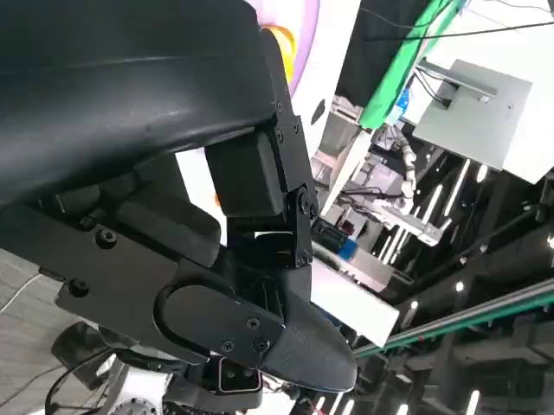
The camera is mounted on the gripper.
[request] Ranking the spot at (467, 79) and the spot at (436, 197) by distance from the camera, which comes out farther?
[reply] the spot at (436, 197)
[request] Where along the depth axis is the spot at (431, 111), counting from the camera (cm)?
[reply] 135 cm
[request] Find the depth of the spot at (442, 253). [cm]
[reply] 500 cm
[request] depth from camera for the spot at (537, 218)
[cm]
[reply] 353 cm
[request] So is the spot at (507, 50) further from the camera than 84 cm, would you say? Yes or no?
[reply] yes
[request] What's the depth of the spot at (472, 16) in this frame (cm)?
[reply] 173 cm
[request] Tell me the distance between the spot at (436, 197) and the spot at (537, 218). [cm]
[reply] 163 cm
